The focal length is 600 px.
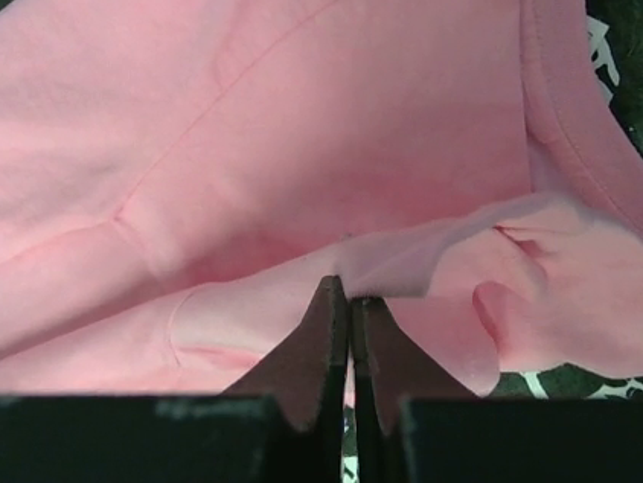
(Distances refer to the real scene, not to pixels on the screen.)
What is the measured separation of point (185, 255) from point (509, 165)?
0.15m

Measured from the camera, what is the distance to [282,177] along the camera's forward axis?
0.24 meters

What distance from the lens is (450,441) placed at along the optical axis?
0.03 meters

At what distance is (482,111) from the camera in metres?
0.21

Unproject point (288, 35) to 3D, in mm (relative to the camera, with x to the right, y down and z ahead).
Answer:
(-12, -76, 218)

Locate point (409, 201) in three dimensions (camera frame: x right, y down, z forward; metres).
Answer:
(0.034, -0.016, 0.232)

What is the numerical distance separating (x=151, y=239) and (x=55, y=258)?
0.214ft

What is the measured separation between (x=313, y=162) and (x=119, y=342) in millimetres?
142

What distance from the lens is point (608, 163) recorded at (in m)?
0.20

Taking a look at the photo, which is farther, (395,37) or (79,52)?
(79,52)

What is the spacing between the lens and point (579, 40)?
0.19 meters

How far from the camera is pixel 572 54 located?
0.19 meters

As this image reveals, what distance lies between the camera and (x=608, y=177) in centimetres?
20.5

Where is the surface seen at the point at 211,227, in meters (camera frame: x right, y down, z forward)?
(-0.049, -0.006, 0.269)

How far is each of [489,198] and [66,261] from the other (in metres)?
0.22

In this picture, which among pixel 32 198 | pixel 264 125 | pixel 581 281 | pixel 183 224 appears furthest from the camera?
pixel 32 198

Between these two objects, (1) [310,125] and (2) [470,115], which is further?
(1) [310,125]

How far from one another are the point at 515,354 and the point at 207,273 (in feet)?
0.47

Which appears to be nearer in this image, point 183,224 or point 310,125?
point 310,125

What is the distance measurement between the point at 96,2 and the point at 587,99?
19.0cm

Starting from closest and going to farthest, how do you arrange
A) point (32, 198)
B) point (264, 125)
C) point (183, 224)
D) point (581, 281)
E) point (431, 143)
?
point (581, 281)
point (431, 143)
point (264, 125)
point (183, 224)
point (32, 198)

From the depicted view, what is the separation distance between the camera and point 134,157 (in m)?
0.27

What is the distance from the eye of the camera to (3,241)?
321 mm
